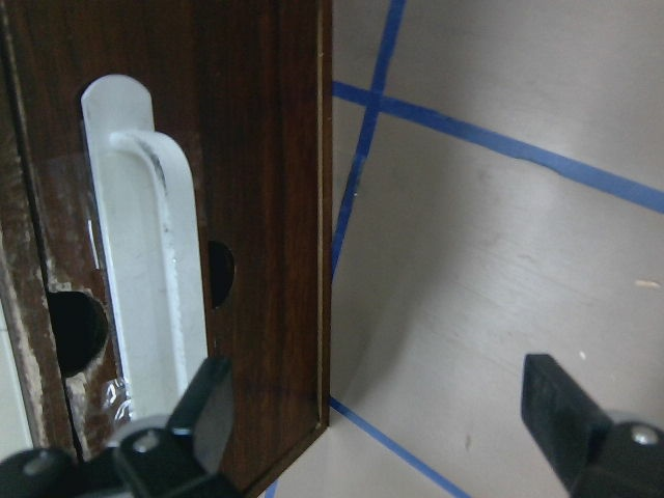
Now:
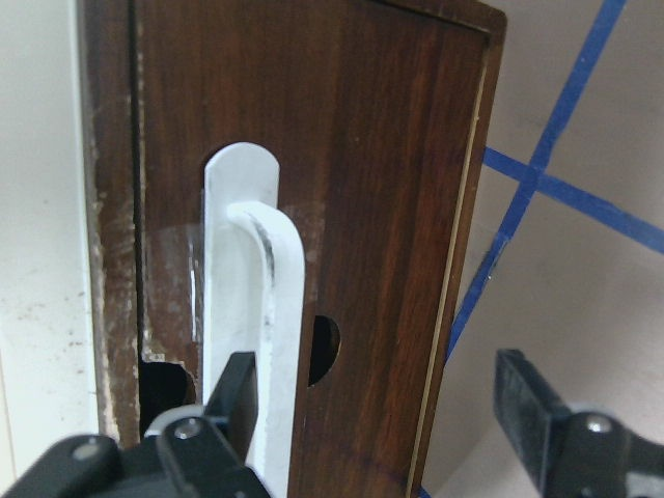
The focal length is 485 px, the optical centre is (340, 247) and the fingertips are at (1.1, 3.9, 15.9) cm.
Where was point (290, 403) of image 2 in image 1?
[199, 307]
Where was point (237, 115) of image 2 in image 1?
[103, 50]
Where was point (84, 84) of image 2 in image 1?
out of view
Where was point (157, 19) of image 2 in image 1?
out of view
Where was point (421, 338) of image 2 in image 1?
[307, 258]
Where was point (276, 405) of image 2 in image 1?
[187, 306]
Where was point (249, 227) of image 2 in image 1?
[134, 147]
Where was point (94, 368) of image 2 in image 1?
[2, 304]
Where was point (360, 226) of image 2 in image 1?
[235, 156]
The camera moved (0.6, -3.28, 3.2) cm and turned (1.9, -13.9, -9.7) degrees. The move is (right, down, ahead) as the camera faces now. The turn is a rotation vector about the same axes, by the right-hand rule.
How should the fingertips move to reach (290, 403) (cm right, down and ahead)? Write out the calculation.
Same point in image 1: (199, 307)
Lens distortion: small
With the camera's turn undone = (199, 307) rotated by (-1.9, 13.9, 9.7) degrees = (311, 307)
Disparity in y = 307 − 403 = -96 px
Pixels from centre = 307 − 247 = 60 px
Depth = (focal length × move down − pixels from centre × move ahead) ÷ disparity = (485 × (-3.28) − 60 × 3.2) ÷ (-96) = (-1590.8 − 192) ÷ (-96) = -1782.8 ÷ (-96) = 18.6 cm
Right of the camera = (x − centre x) × depth ÷ focal length = (290 − 340) × 18.6 ÷ 485 = -1.9 cm
Down from the camera = (y − centre y) × depth ÷ focal length = (403 − 247) × 18.6 ÷ 485 = 6.0 cm
Offset = (right, down, depth) − fingertips = (-1.9, 6.0, 18.6) − (1.1, 3.9, 15.9) = (-3.0, 2.1, 2.7) cm
Between the fingers? no
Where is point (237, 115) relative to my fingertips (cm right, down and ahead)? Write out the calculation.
Same point in image 1: (103, 50)
Lens distortion: small
With the camera's turn undone = (103, 50) rotated by (-1.9, 13.9, 9.7) degrees = (268, 58)
Disparity in y = 58 − 115 = -57 px
Pixels from centre = 58 − 247 = -189 px
Depth = (focal length × move down − pixels from centre × move ahead) ÷ disparity = (485 × (-3.28) − (-189) × 3.2) ÷ (-57) = (-1590.8 − (-604.8)) ÷ (-57) = -986 ÷ (-57) = 17.3 cm
Right of the camera = (x − centre x) × depth ÷ focal length = (237 − 340) × 17.3 ÷ 485 = -3.7 cm
Down from the camera = (y − centre y) × depth ÷ focal length = (115 − 247) × 17.3 ÷ 485 = -4.7 cm
Offset = (right, down, depth) − fingertips = (-3.7, -4.7, 17.3) − (1.1, 3.9, 15.9) = (-4.8, -8.6, 1.4) cm
Between the fingers? no
